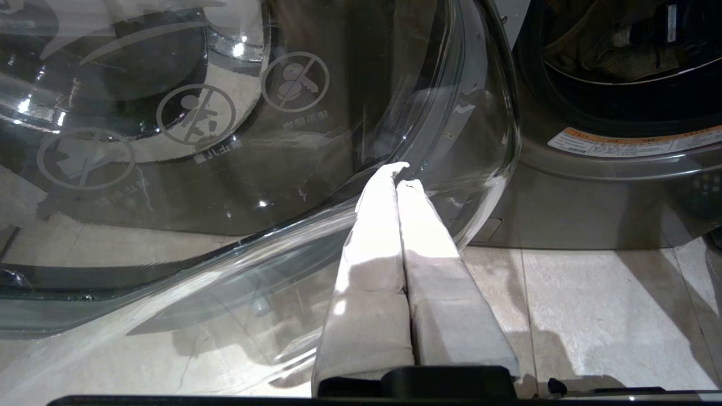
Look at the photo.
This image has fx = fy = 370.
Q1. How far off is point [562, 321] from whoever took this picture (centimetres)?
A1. 74.8

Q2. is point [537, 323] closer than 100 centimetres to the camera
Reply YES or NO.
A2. YES

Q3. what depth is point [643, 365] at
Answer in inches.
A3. 27.8

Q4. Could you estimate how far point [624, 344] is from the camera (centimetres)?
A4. 72.4

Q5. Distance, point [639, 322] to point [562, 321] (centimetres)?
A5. 15.5

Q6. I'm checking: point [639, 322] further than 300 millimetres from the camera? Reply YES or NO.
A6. YES

